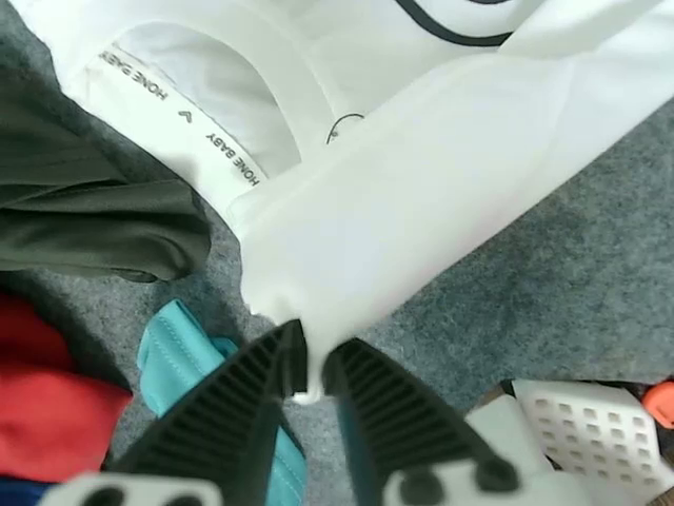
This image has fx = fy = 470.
1. Using depth, how far is pixel (236, 447) from pixel (192, 226)? Reply in plain English.
Straight line: 122 mm.
2. Which is further off, pixel (192, 226) or pixel (236, 447)? Reply in plain English.
Pixel (192, 226), I'd say.
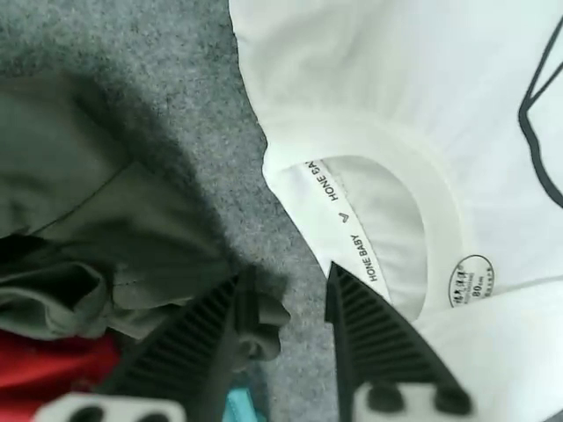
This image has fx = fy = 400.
3. Using depth, how far is pixel (223, 172) from pixel (548, 197)? Reply in plain English.
Straight line: 159 mm.
4. Which is further off, pixel (25, 221) or pixel (343, 242)? Reply in plain English.
Pixel (343, 242), I'd say.
